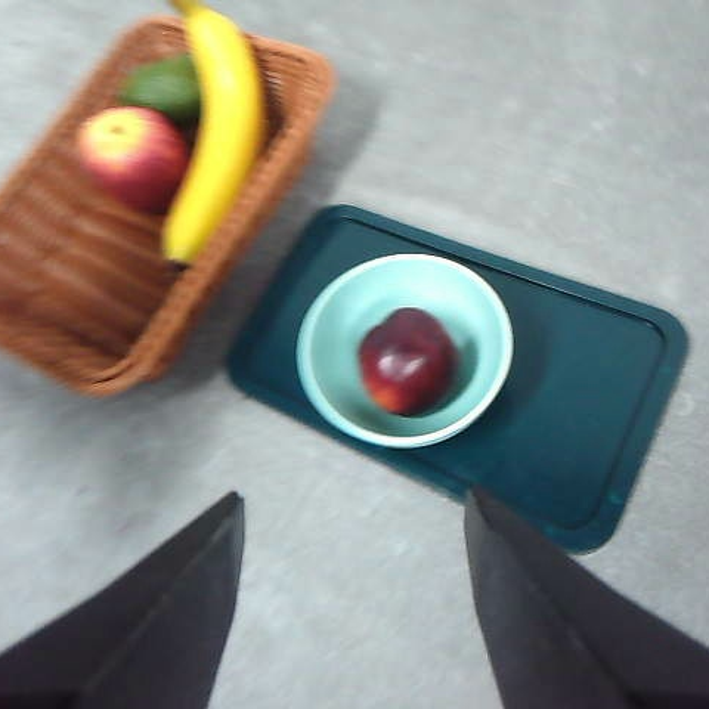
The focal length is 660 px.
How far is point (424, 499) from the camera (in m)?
0.40
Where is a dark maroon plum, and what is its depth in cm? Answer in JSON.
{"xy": [406, 359], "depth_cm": 37.4}
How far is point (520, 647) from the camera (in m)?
0.09
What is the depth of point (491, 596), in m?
0.10
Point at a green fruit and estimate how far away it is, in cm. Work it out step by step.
Location: (164, 87)
Edges: (134, 71), (200, 97)
Span in the image = √((200 − 134)² + (97 − 71)²) = 71 px
Actual span ≈ 5.5 cm
Depth = focal length × actual span / span in the image = 660 × 5.5 / 71 = 51.1 cm
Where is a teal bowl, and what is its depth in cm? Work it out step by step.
Location: (473, 316)
Edges: (296, 351), (513, 351)
Span in the image = 513 − 296 = 217 px
Actual span ≈ 12.5 cm
Depth = focal length × actual span / span in the image = 660 × 12.5 / 217 = 38.0 cm
